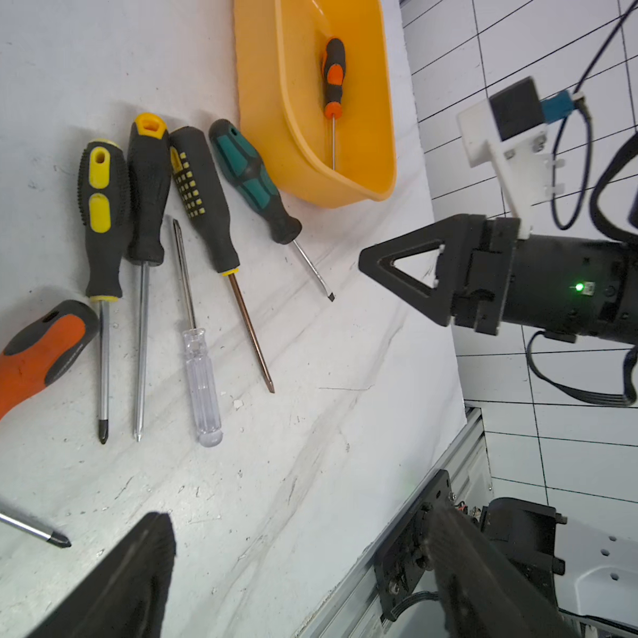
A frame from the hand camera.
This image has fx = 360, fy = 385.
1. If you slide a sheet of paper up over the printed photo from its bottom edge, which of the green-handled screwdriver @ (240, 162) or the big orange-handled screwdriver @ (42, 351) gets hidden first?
the big orange-handled screwdriver
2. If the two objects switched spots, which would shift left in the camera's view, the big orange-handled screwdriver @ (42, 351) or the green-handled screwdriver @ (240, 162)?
the green-handled screwdriver
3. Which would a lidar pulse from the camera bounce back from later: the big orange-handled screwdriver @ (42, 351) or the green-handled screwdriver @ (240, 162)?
the green-handled screwdriver
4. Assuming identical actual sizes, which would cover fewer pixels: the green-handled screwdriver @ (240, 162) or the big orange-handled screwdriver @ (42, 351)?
the green-handled screwdriver
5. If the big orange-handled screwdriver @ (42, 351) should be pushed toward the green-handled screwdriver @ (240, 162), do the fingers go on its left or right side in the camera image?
left
